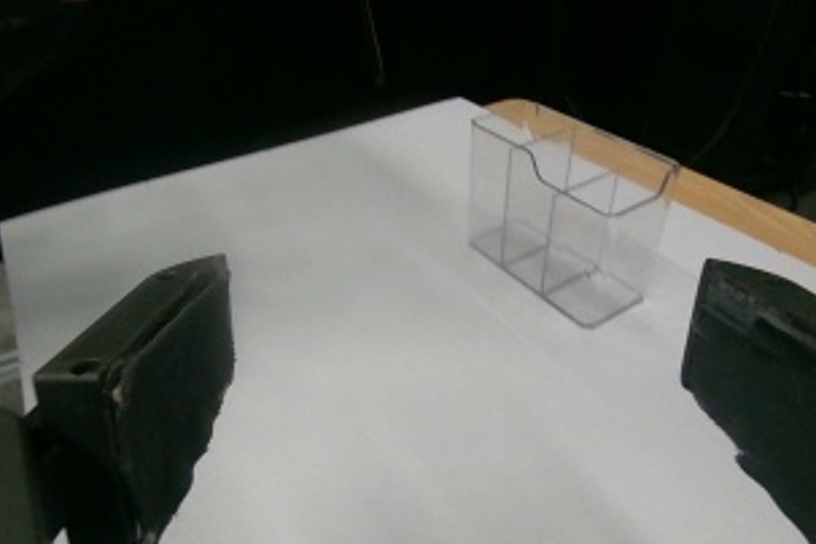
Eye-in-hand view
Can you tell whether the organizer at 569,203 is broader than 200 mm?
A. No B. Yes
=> A. No
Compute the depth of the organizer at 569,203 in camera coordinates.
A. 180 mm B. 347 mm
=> B. 347 mm
